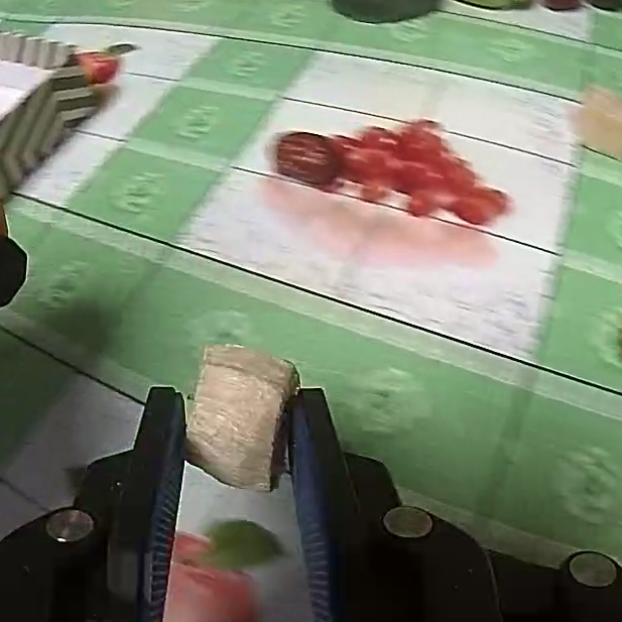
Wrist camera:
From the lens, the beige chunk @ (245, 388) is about 0.109 m away.
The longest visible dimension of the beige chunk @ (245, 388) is 0.026 m.
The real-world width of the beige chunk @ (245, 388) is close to 0.017 m.
